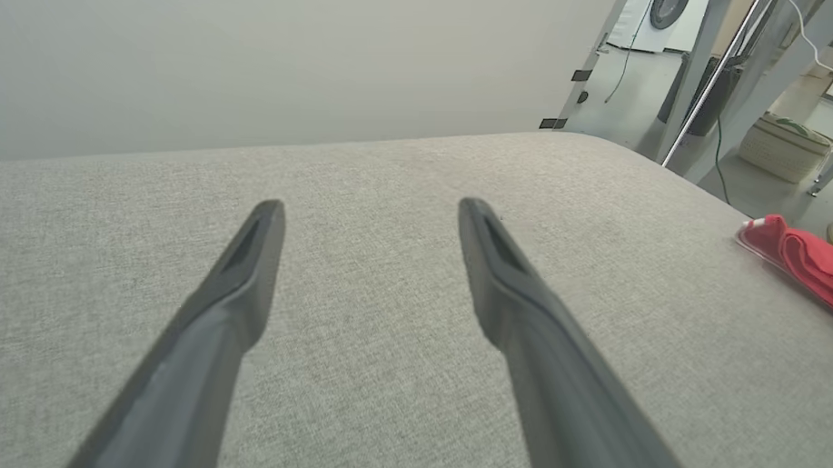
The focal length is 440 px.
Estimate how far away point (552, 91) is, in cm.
76.2
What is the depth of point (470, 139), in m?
0.491
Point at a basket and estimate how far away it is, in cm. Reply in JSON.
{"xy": [785, 146], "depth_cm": 160.6}
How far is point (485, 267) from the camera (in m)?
0.085
